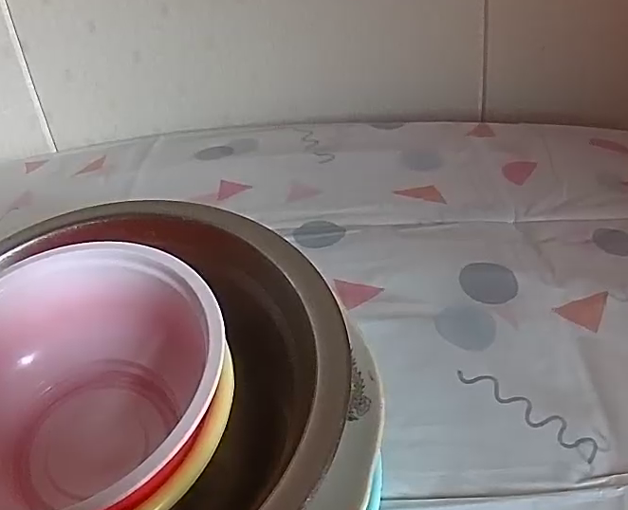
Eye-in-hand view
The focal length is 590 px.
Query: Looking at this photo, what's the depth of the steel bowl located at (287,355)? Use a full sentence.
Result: In this image, the depth of the steel bowl located at (287,355) is roughly 0.180 m.
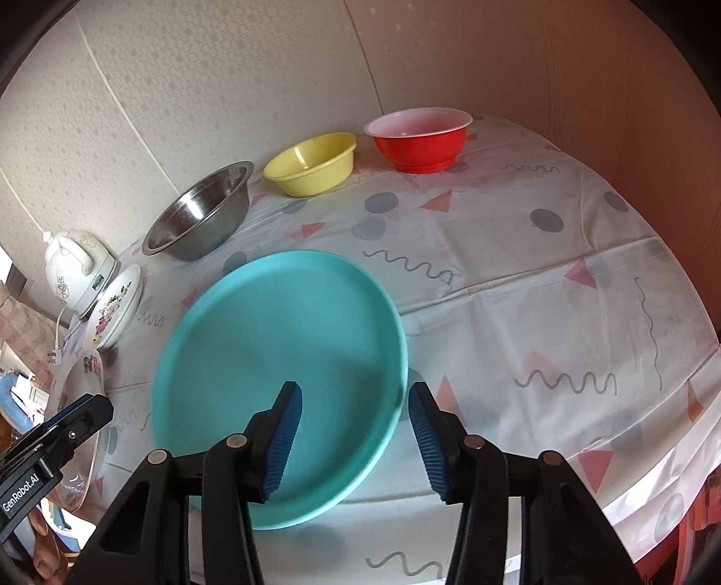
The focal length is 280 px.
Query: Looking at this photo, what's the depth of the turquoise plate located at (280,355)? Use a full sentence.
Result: In this image, the depth of the turquoise plate located at (280,355) is roughly 0.180 m.
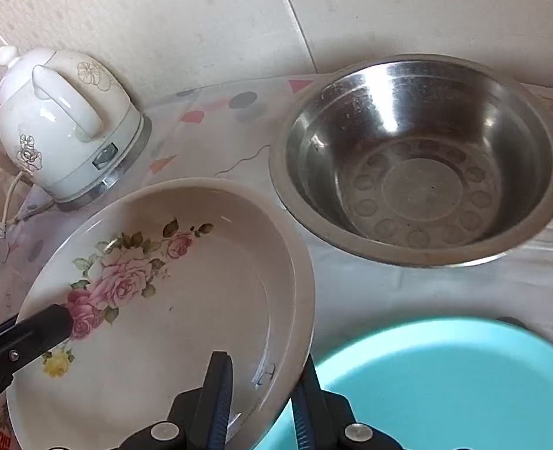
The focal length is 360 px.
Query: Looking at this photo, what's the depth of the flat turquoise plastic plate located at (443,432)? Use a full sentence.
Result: In this image, the depth of the flat turquoise plastic plate located at (443,432) is roughly 0.136 m.
